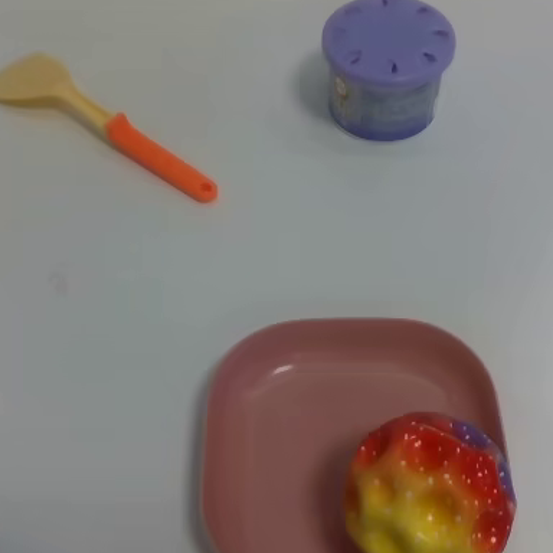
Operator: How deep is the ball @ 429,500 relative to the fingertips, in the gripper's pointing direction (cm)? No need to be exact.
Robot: 17
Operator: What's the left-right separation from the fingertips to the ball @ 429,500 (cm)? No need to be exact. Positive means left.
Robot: -5
